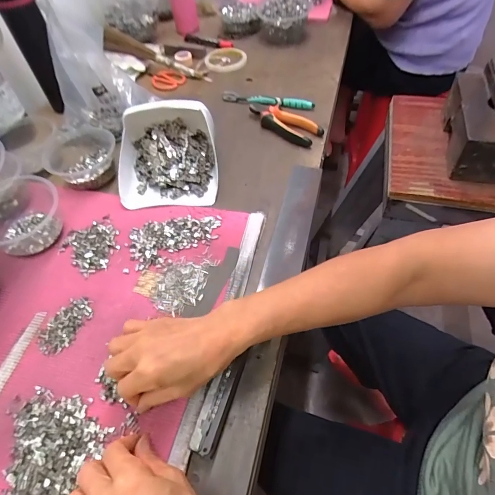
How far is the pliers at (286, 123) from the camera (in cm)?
64.7
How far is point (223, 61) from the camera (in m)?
0.810
